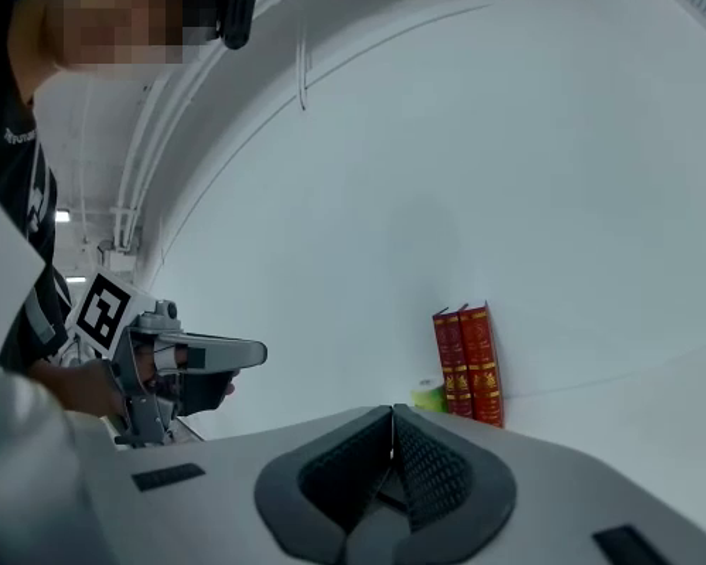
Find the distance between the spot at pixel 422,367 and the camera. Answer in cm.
It's 55.2 cm away.
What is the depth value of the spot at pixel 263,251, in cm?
94.1 cm.
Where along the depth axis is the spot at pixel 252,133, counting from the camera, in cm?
That's 106.9 cm.
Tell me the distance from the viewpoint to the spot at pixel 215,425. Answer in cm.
Looks like 149.1 cm.
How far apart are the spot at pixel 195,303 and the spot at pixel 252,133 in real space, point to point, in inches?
About 47.2 in apart.
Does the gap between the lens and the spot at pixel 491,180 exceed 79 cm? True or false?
False
